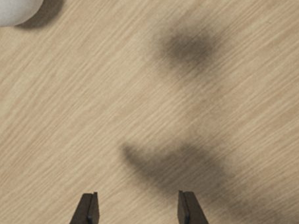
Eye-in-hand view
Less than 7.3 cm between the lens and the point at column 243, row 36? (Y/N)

N

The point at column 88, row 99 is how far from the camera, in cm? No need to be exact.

18

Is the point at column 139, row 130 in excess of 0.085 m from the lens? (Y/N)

Y

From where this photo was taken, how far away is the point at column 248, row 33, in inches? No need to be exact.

7

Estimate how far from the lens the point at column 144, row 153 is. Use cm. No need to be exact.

20

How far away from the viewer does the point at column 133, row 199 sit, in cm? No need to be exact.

22

